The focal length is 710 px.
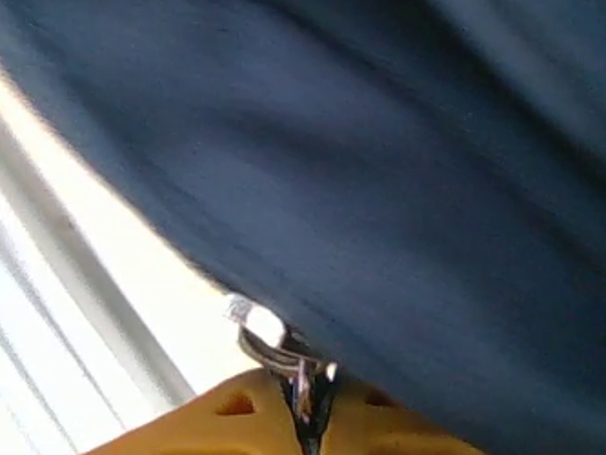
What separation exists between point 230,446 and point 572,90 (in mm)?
75

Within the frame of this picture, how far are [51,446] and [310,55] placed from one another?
195 mm

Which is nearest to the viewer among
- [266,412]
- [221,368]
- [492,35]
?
[266,412]

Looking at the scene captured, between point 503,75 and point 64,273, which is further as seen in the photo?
point 64,273

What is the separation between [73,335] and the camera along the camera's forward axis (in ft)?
0.759

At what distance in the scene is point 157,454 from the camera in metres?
0.073

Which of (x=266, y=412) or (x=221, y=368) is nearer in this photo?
(x=266, y=412)

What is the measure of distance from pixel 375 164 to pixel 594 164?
3.6 cm

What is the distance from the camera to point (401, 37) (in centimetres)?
12.0

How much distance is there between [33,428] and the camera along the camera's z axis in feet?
0.852

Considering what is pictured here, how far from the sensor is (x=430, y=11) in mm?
119

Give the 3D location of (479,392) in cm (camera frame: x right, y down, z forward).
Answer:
(1.8, 1.7, 7.5)

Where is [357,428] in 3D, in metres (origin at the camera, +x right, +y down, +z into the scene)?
(0.006, 0.021, 0.076)

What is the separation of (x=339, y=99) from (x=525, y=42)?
31mm

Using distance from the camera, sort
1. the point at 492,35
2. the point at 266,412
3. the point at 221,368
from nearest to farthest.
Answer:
the point at 266,412
the point at 492,35
the point at 221,368

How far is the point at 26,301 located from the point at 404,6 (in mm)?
175

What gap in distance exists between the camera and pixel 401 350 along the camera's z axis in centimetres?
7.9

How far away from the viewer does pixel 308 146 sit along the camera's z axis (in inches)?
4.02

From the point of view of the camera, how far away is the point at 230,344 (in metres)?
0.189

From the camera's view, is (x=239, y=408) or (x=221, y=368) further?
(x=221, y=368)

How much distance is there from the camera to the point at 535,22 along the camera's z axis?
110mm

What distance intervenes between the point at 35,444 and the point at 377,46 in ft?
0.681

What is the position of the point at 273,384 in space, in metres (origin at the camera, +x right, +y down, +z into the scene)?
(-0.003, 0.018, 0.087)
